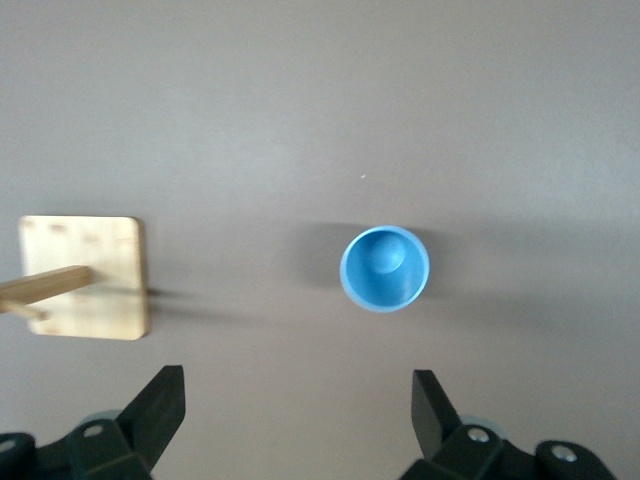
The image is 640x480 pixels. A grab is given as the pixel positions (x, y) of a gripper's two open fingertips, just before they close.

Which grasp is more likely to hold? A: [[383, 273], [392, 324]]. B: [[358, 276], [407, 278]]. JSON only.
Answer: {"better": "A", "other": "too_narrow"}

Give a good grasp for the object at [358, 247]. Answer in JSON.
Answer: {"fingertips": [[339, 281], [431, 274]]}

